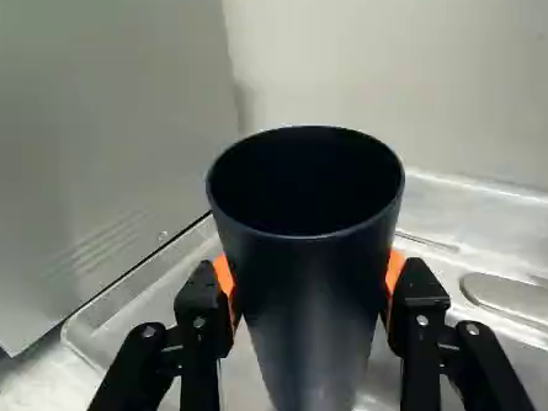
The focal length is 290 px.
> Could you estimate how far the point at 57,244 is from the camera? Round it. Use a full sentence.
In camera coordinates, the point at 57,244 has a depth of 11 inches.
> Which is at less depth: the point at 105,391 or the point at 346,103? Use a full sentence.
Measured from the camera, the closer of the point at 105,391 and the point at 346,103 is the point at 105,391.
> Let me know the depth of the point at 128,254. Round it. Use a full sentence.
The distance between the lens and the point at 128,254 is 14 inches.
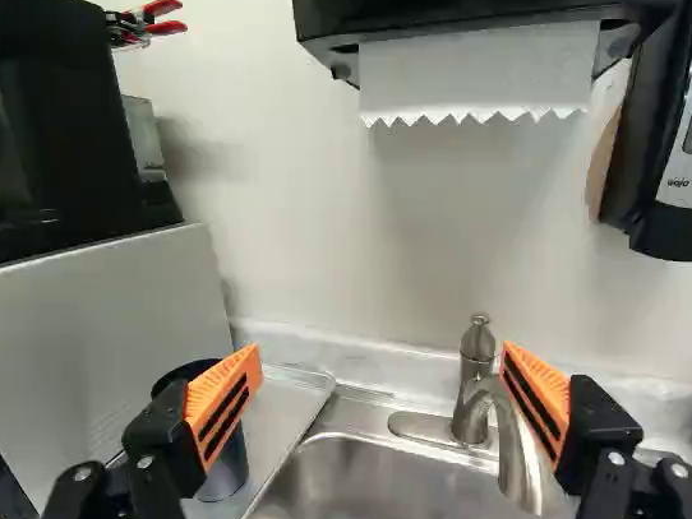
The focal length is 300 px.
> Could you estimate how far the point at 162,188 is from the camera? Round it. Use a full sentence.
In camera coordinates, the point at 162,188 has a depth of 21 inches.
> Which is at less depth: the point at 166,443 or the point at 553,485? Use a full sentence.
Measured from the camera, the closer of the point at 166,443 and the point at 553,485 is the point at 166,443.
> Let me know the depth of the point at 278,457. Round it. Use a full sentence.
The distance between the lens and the point at 278,457 is 18 inches.
